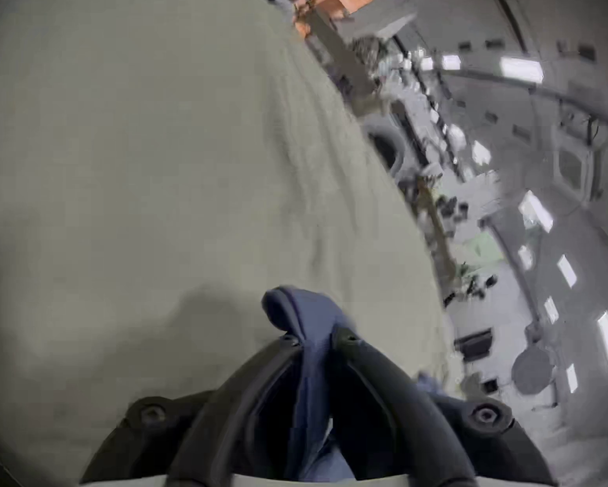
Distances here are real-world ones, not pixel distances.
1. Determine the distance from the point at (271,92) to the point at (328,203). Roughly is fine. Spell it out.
Seventeen centimetres.
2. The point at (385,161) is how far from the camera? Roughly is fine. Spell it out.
One hundred fifty-five centimetres.
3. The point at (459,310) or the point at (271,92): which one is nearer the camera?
The point at (271,92).
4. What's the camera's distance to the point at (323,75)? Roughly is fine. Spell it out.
Sixty-six centimetres.
